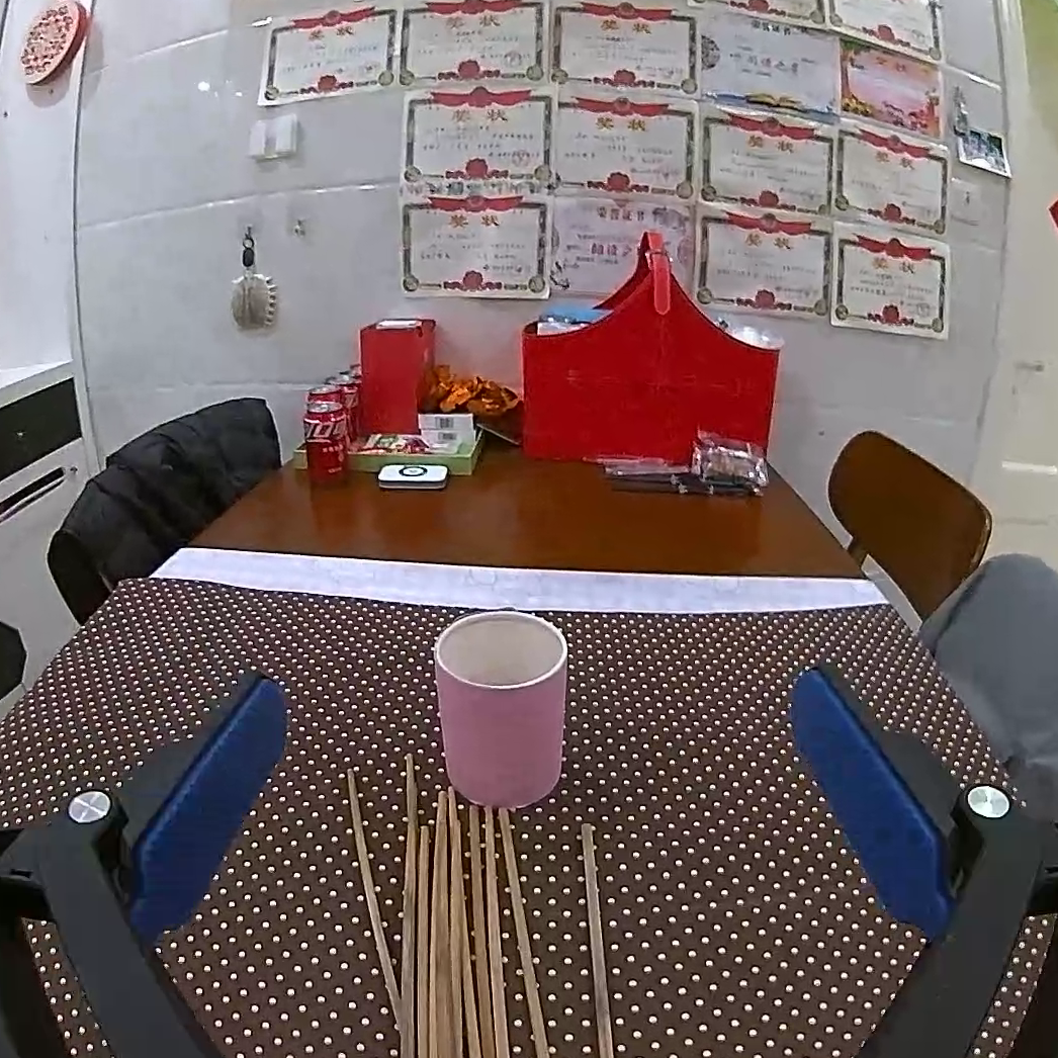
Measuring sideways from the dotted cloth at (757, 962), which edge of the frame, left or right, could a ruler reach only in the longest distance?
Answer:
Left
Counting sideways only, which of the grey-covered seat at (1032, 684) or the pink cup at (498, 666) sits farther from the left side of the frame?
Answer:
The grey-covered seat
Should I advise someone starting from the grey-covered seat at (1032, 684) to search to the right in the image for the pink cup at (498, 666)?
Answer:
No
